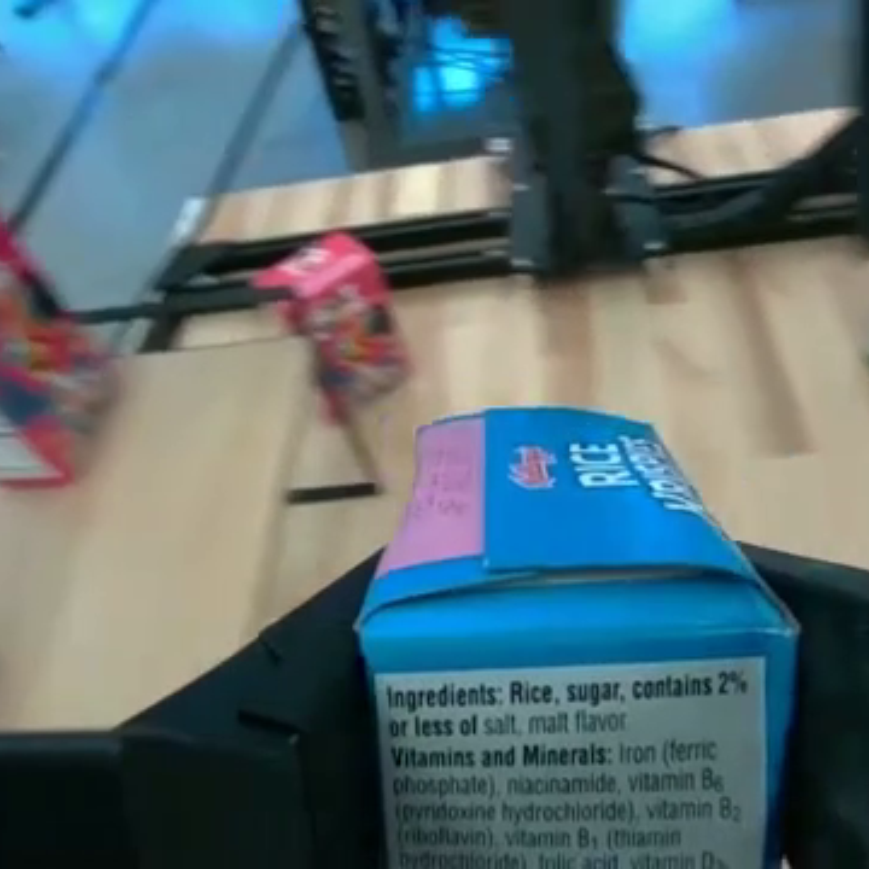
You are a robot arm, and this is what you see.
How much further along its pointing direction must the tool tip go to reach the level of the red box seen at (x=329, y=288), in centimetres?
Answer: roughly 41.0 centimetres
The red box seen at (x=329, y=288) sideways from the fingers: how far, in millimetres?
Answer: left 108 millimetres
